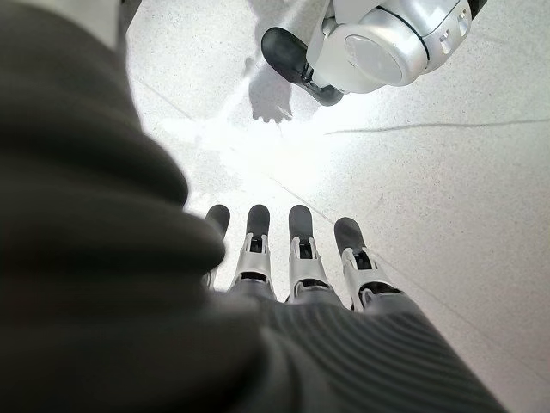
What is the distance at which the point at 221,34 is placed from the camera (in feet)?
1.642

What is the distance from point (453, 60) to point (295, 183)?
36.9 cm

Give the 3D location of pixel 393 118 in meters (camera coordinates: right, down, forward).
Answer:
(0.278, -0.180, 0.511)

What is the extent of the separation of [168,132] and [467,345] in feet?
2.823

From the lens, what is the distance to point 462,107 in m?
0.491

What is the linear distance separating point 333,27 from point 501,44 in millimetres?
451

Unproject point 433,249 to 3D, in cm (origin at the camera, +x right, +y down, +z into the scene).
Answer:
(39.7, 9.2, 56.3)

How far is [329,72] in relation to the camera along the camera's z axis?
1.040ft

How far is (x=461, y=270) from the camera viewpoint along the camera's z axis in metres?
0.568

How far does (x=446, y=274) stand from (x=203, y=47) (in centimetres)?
71.3

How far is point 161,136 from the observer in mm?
552

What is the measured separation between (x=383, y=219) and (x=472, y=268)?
8.98 inches

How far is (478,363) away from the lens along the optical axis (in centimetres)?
62.1

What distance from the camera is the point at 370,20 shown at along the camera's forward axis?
207 mm

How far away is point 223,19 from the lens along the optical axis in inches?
19.42

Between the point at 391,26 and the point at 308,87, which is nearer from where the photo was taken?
the point at 391,26

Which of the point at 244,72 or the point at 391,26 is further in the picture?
the point at 244,72

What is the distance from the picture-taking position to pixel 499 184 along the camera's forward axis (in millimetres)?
515

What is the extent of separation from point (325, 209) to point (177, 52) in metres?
0.446

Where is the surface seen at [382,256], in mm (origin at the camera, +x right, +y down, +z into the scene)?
(293, 110, 580)
